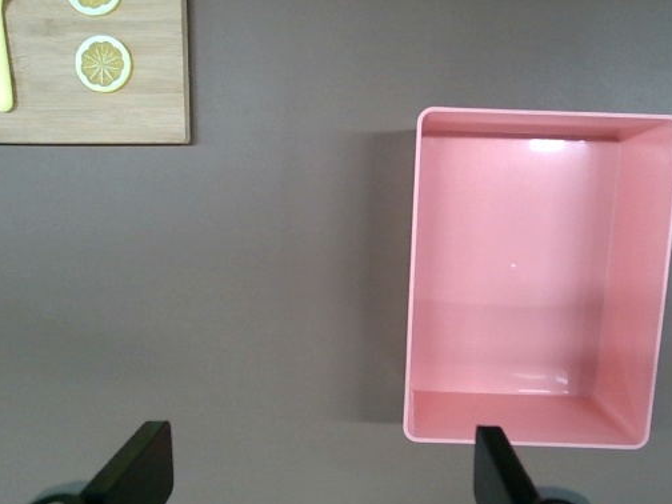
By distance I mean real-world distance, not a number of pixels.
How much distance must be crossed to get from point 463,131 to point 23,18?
0.486 meters

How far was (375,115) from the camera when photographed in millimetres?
559

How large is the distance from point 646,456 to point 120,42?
0.762 metres

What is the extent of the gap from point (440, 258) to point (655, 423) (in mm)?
325

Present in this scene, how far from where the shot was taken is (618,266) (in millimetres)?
547

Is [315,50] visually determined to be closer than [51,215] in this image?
Yes

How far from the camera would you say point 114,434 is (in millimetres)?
636

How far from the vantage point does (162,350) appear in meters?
0.616

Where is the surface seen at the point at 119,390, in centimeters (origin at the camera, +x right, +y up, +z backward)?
(-25.7, -16.4, -62.7)

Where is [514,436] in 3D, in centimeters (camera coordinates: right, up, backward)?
(17.8, -18.5, -50.7)

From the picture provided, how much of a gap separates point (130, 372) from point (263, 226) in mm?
240

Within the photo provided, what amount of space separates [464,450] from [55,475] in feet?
1.644

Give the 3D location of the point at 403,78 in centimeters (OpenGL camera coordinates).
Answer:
(7.3, 18.8, -55.1)

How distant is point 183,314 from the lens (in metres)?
0.608

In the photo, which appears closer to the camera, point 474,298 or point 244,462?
point 474,298

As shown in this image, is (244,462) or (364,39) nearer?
(364,39)

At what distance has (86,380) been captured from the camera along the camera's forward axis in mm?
628

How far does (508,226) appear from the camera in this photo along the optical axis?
1.857 ft

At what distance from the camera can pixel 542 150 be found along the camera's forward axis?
551mm

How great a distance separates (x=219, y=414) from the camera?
0.623m

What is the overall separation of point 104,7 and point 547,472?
0.726 metres
